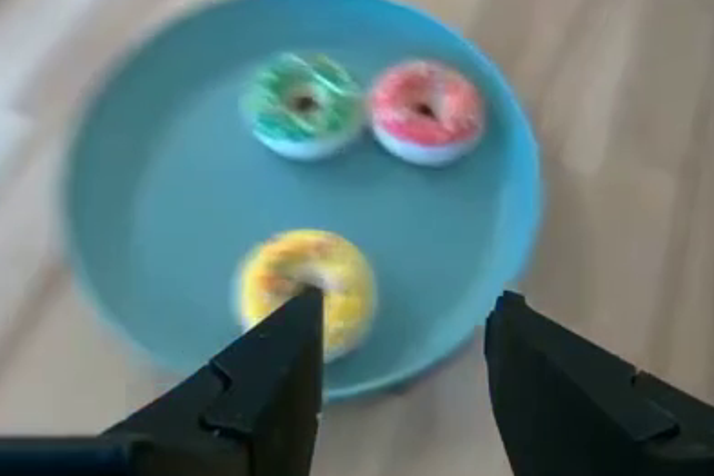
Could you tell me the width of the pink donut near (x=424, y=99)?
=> Something like 4.7 cm.
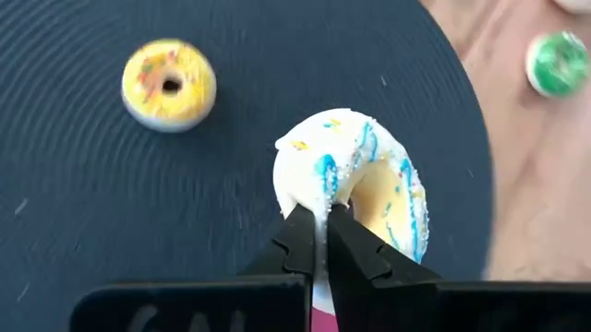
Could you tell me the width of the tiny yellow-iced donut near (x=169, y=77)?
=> Something like 4.9 cm.
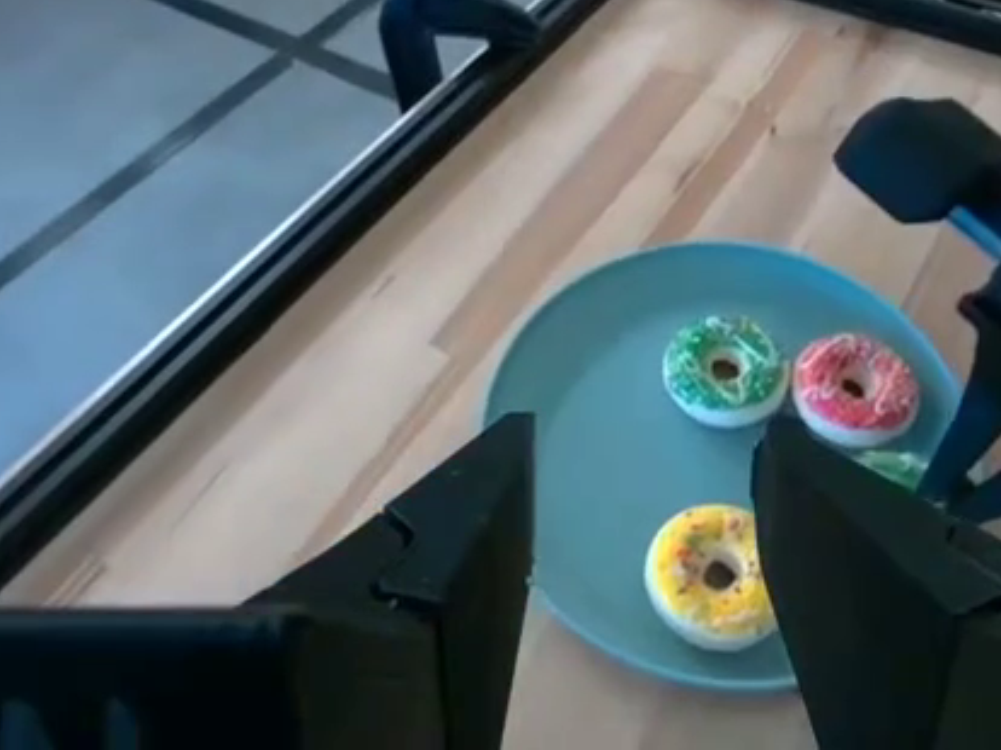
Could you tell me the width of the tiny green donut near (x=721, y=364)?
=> Something like 4.8 cm.
